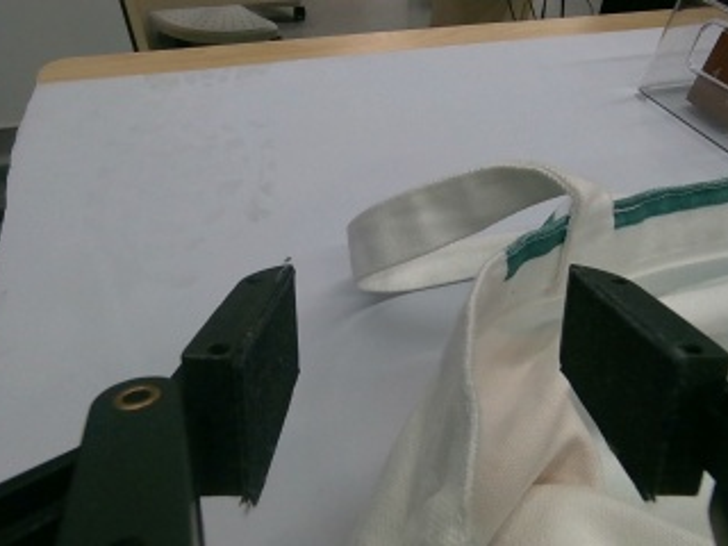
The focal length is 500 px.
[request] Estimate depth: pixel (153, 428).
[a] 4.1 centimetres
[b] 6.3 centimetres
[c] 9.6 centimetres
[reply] b
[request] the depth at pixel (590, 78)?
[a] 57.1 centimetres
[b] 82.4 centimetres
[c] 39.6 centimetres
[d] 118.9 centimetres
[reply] c
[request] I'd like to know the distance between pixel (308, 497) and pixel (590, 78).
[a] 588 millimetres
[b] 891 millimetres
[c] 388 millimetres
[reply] c
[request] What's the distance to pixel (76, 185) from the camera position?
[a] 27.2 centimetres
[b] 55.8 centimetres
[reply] a
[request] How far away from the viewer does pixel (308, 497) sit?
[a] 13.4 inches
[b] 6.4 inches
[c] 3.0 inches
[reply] b
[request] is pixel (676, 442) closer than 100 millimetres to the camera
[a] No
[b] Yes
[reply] b
